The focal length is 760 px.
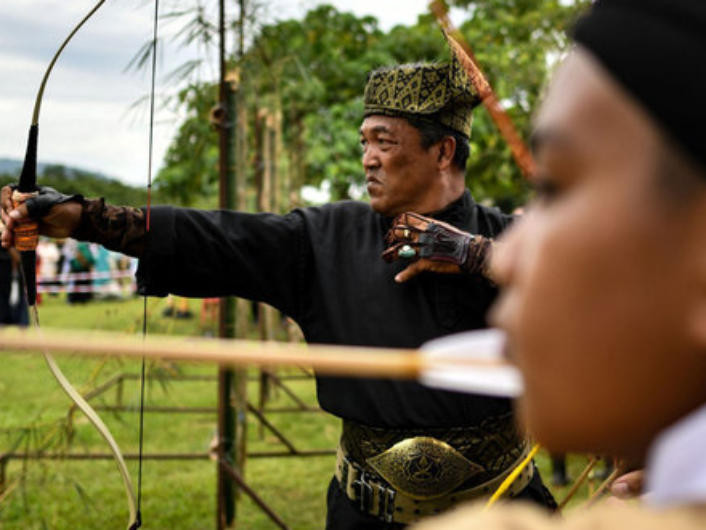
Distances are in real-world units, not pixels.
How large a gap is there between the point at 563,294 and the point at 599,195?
0.26 feet

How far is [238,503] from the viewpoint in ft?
15.0

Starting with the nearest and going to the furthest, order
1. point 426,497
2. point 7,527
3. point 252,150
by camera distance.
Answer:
point 426,497 < point 7,527 < point 252,150

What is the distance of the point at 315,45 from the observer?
887cm

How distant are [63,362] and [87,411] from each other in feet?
12.4

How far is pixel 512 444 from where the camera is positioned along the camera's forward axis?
201 cm

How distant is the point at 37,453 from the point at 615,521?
3.56 m

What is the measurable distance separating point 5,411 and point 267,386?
7.78ft

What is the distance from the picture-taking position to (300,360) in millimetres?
728

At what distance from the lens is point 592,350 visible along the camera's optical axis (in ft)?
1.89

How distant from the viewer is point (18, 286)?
10071mm

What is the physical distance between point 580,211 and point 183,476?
4.78 metres

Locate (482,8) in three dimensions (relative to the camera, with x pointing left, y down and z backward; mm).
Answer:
(-1996, -3956, -11795)

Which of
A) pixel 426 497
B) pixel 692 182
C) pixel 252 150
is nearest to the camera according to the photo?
pixel 692 182

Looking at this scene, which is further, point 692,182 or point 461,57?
point 461,57

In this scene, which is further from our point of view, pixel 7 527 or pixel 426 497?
pixel 7 527

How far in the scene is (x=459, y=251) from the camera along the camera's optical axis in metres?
2.04

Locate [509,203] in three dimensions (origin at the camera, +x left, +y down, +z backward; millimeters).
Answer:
(-3459, -1367, -16894)

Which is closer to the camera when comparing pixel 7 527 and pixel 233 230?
pixel 233 230

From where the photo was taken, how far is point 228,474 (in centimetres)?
374

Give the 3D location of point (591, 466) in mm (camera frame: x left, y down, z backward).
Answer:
(-441, 373, -1418)

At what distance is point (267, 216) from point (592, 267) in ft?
5.29

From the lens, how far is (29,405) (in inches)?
274
